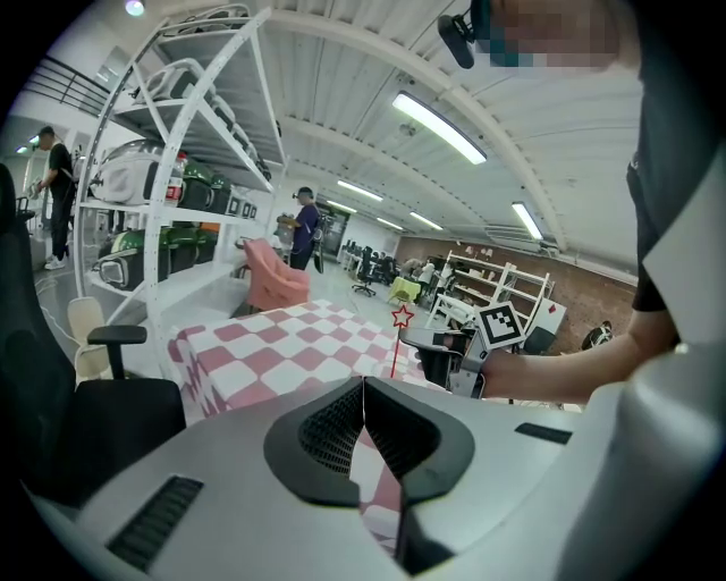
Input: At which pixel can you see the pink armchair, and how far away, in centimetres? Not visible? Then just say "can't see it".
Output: (x=272, y=284), 140 centimeters
